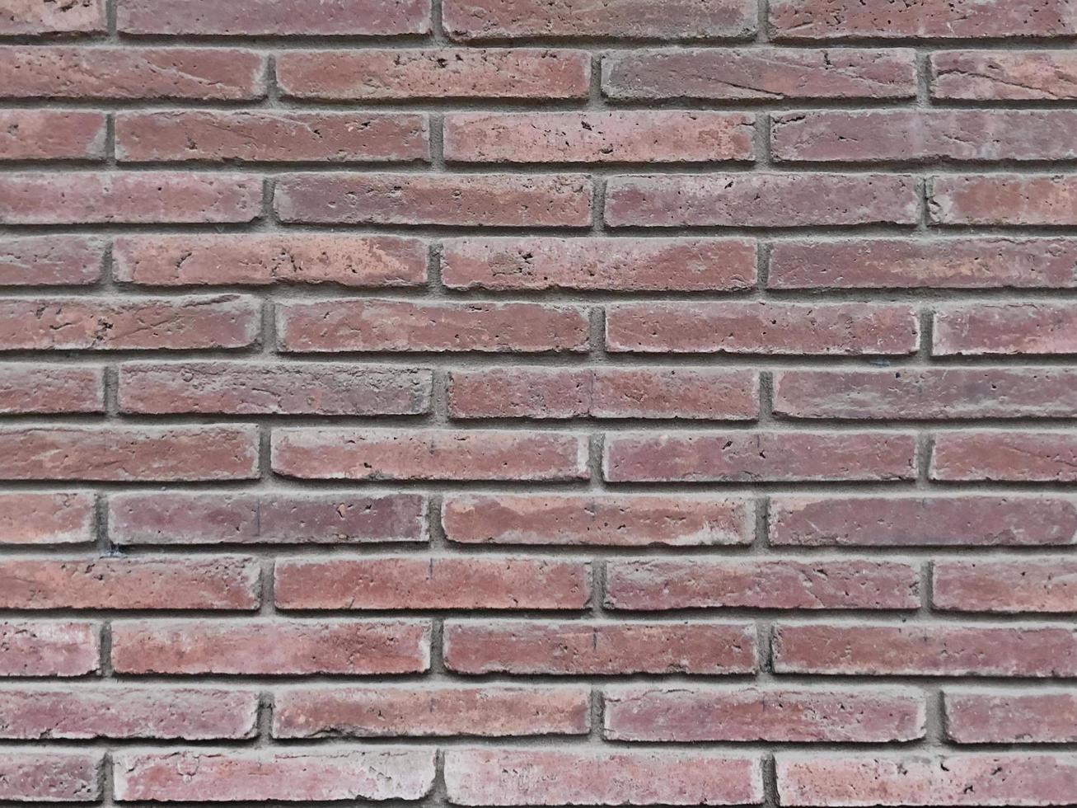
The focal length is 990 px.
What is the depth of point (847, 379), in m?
0.75
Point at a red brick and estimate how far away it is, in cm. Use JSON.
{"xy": [428, 455], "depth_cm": 74.7}
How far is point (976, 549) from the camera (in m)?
0.75
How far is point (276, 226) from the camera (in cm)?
75.0
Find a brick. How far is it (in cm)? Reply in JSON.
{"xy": [435, 199], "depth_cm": 74.7}
